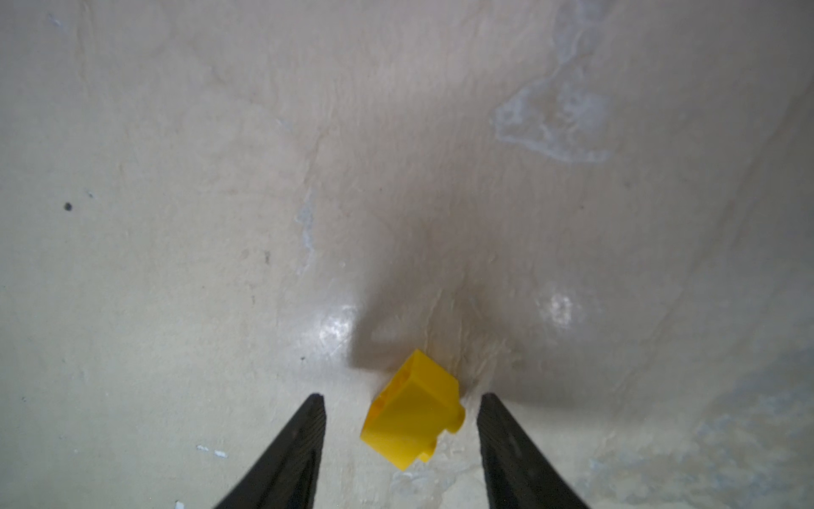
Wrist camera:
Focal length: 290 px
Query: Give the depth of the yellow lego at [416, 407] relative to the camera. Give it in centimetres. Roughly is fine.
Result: 10
